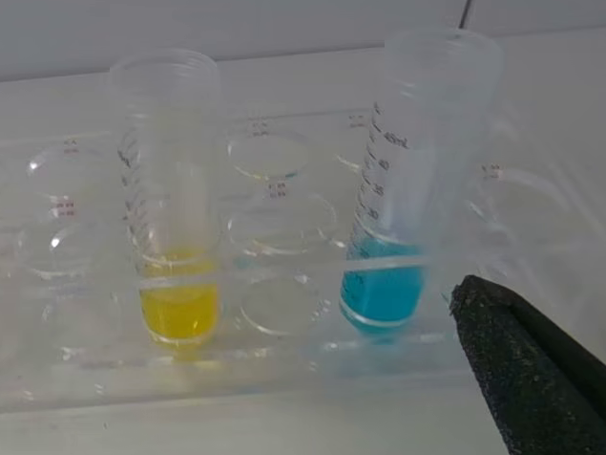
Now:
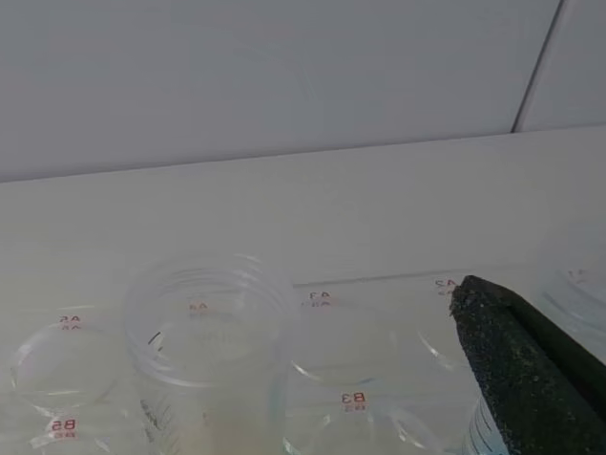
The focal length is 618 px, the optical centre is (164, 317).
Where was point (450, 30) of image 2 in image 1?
out of view
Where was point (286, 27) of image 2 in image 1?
out of view
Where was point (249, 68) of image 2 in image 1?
out of view
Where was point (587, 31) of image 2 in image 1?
out of view
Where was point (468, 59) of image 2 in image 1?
out of view
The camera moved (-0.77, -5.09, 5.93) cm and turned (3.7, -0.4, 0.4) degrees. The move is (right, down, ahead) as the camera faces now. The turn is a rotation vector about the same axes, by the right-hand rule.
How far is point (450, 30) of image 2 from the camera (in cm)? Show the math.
Same point in image 1: out of view, so can't triangulate
Estimated depth ≈ 31.3 cm
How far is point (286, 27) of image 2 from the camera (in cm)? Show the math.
Same point in image 1: out of view, so can't triangulate
Estimated depth ≈ 30.7 cm
